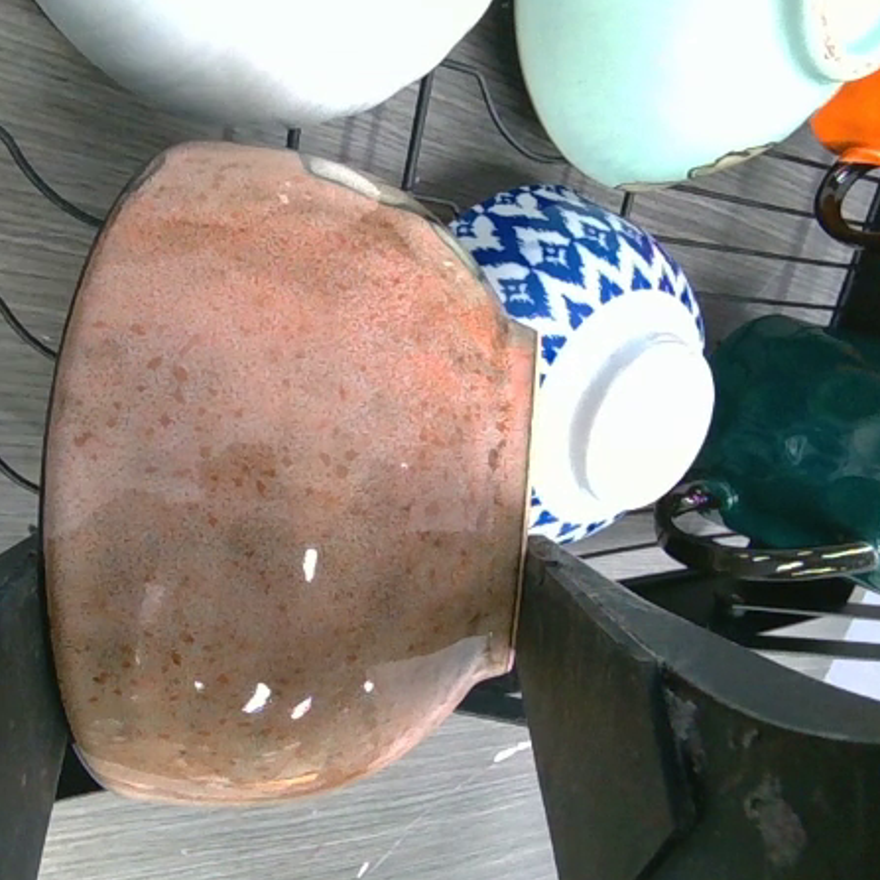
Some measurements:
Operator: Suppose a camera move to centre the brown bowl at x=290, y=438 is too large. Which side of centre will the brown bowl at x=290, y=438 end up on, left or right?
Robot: Right.
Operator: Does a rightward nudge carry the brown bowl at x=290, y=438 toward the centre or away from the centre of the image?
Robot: Toward the centre.
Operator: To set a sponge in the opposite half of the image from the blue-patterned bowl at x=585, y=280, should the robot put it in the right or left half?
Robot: Left.
